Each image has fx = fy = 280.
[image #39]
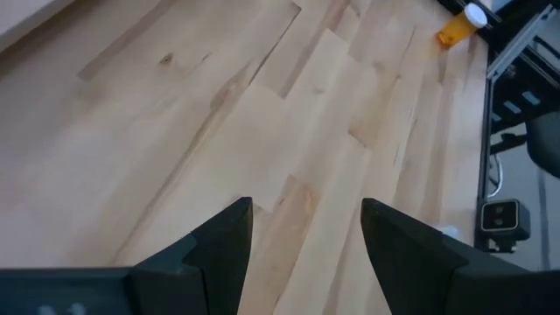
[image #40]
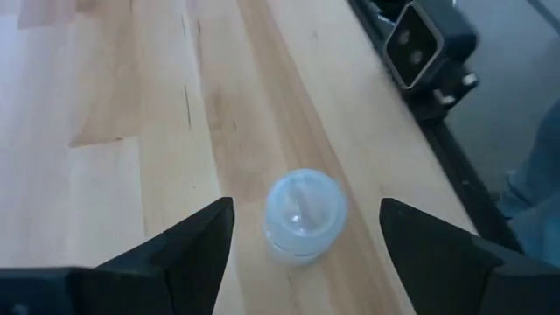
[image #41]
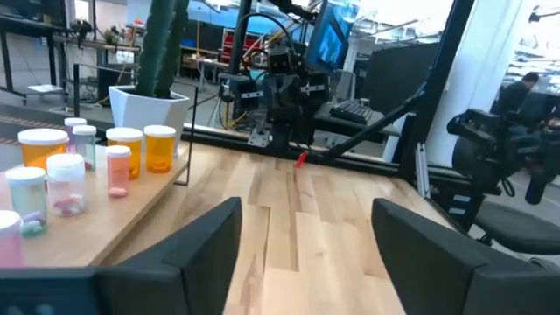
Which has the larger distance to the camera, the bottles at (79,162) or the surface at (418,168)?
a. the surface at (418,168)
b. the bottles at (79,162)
a
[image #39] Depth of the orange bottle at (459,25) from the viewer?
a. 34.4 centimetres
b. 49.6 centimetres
b
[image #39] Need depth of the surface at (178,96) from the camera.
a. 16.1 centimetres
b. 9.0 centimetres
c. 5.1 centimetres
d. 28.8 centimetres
d
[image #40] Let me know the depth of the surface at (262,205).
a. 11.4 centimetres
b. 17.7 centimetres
b
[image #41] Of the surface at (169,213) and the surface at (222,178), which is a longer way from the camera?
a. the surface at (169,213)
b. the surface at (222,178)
b
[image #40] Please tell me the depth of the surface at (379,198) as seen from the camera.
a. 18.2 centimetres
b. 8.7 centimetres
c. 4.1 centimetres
a
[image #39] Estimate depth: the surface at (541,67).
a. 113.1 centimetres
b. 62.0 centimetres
b
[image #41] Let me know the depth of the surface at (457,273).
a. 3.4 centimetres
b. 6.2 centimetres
b
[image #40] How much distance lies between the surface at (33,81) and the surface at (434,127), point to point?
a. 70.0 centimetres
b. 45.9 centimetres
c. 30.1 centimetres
c
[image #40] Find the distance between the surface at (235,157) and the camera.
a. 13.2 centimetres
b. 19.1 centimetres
b
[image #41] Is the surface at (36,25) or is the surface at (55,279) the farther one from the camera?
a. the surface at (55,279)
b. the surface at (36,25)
b
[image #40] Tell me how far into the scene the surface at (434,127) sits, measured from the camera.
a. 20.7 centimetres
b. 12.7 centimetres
a
